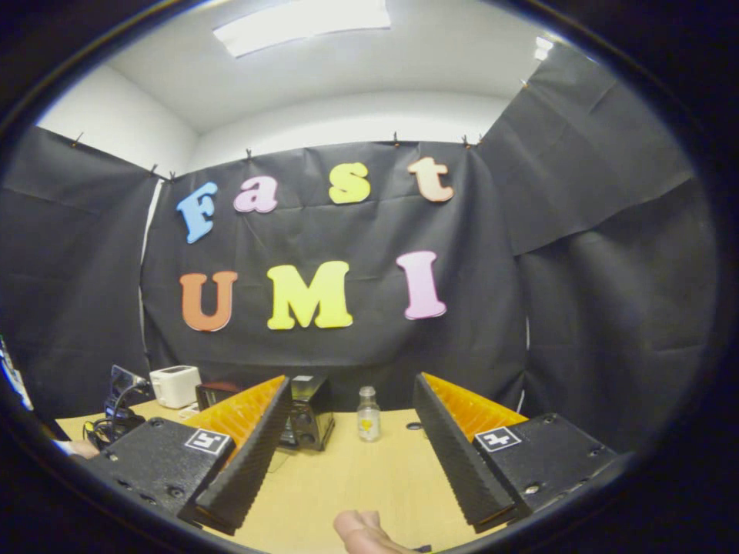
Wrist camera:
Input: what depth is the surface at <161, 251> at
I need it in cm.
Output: around 93.6 centimeters
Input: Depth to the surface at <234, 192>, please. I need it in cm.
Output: around 107.7 centimeters
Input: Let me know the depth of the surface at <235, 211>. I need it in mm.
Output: around 1054 millimeters
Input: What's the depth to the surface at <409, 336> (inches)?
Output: around 36.7 inches
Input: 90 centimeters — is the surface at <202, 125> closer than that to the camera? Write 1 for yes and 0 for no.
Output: 0
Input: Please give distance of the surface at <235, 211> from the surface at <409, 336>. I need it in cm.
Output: around 105.6 centimeters
